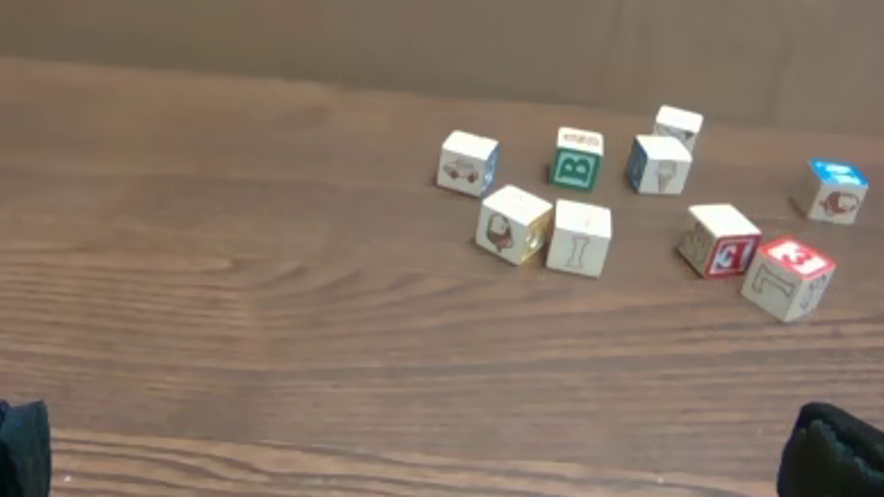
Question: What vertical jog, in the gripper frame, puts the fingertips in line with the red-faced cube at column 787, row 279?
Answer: 14.5 cm down

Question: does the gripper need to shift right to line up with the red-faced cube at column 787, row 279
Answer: yes

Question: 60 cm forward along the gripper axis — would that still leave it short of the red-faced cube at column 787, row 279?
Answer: no

